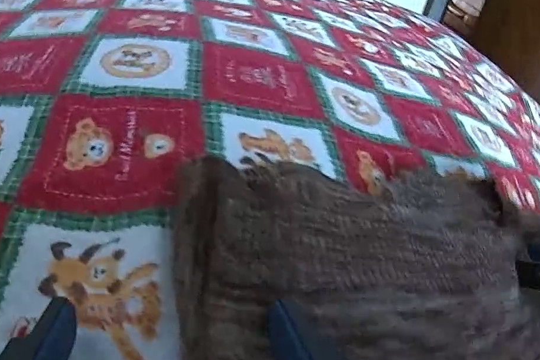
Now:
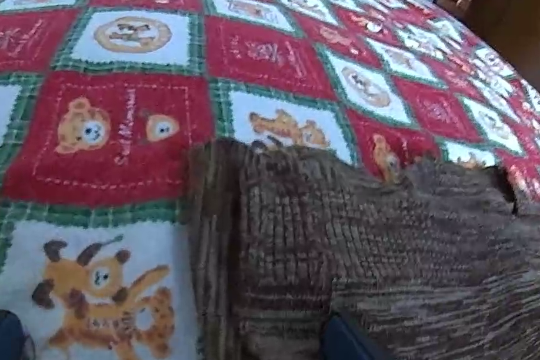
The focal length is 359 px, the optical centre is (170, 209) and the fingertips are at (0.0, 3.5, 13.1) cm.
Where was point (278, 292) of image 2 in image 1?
[242, 290]
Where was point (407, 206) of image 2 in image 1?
[386, 219]
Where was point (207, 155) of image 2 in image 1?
[192, 171]
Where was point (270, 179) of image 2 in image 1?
[246, 193]
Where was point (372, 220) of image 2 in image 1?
[343, 232]
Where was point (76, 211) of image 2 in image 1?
[80, 218]
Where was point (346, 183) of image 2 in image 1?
[326, 196]
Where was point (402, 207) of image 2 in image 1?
[381, 220]
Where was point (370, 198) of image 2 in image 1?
[348, 210]
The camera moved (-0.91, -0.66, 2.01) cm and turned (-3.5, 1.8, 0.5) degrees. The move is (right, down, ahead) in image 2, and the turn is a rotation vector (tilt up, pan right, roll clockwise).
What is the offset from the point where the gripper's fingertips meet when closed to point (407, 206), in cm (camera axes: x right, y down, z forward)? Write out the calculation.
In image 1: (386, 219)
Lens distortion: too large to triangulate
Estimated depth: about 15.7 cm
Right of the camera: about 12.3 cm
Down from the camera: about -0.1 cm
From the fingertips = (right, down, depth) - fingertips = (12.3, -0.1, 15.7) - (0.0, 3.5, 13.1) = (12.3, -3.6, 2.6) cm
Between the fingers? no
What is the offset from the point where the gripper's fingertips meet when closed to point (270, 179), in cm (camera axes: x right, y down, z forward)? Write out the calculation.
In image 1: (246, 193)
Lens distortion: small
Corrected for the turn = (246, 193) rotated by (3.5, -1.8, -0.5) degrees = (234, 170)
Shift in x = 234 - 270 = -36 px
Pixels from centre = 234 - 170 = 64 px
Depth = (focal length * move right - pixels from centre * move ahead) / shift = (359 * (-0.91) - 64 * 2.01) / (-36) = (-326.69 - 128.64) / (-36) = -455.33 / (-36) = 12.6 cm
Right of the camera: about 3.7 cm
Down from the camera: about -1.1 cm
From the fingertips = (right, down, depth) - fingertips = (3.7, -1.1, 12.6) - (0.0, 3.5, 13.1) = (3.7, -4.6, -0.5) cm
Between the fingers? no
